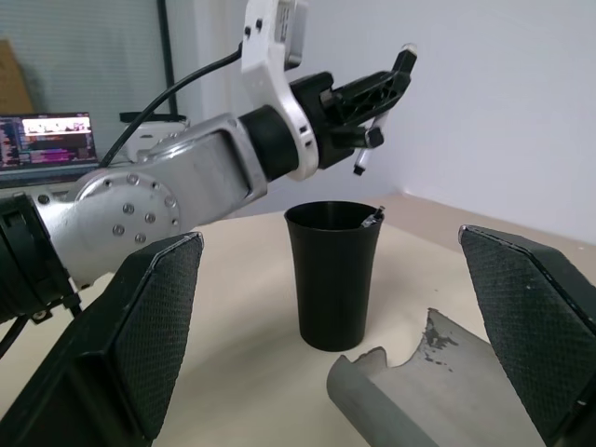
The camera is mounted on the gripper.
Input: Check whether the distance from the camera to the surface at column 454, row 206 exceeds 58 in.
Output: No
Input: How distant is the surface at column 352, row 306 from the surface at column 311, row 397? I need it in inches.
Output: Around 3.0 in
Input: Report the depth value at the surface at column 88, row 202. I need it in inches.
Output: Around 6.9 in
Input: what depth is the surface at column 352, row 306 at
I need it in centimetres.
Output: Around 30.2 cm
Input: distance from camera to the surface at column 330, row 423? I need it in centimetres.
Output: Around 24.5 cm
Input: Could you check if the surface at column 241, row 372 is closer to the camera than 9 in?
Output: No
